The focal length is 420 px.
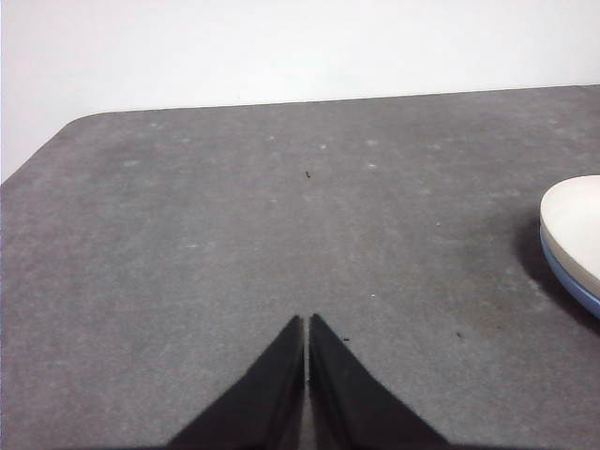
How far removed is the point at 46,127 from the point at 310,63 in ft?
1.405

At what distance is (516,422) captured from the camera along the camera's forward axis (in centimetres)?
22.5

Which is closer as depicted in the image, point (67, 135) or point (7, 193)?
point (7, 193)

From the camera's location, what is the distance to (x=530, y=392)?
24.0cm

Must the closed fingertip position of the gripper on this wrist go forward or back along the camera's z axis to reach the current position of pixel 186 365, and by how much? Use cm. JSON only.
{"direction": "forward", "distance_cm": 13.9}

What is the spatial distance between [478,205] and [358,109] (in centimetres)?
31.0

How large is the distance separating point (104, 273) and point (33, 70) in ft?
1.521

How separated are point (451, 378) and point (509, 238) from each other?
6.55 inches

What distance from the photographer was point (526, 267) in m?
0.332

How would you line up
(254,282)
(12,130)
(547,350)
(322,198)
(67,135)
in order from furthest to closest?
(12,130) → (67,135) → (322,198) → (254,282) → (547,350)

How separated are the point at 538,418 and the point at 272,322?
0.535ft

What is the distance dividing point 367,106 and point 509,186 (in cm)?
29.7

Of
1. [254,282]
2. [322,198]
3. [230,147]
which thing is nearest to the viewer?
[254,282]

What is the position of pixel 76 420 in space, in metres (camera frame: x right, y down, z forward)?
(-0.125, 0.106, 0.232)

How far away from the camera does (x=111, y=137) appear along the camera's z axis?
1.934 feet

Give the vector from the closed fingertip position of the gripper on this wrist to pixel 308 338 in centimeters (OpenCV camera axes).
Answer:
(0.0, 4.3, 15.1)

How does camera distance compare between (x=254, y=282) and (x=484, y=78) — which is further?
(x=484, y=78)

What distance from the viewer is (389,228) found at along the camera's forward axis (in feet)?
1.258

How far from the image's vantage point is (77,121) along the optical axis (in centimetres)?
65.1

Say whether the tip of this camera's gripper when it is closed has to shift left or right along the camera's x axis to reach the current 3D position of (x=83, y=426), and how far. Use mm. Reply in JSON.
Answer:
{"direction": "left", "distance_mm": 121}

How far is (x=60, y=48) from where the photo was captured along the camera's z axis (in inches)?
24.32

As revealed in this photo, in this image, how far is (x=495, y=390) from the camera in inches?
9.52

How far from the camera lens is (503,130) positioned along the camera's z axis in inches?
22.56

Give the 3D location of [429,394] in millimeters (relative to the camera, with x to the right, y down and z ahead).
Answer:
(69, 95, 240)

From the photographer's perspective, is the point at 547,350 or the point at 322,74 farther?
the point at 322,74

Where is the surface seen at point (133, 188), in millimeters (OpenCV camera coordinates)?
(-186, -39, 458)

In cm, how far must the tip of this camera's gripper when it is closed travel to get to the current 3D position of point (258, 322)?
17.4
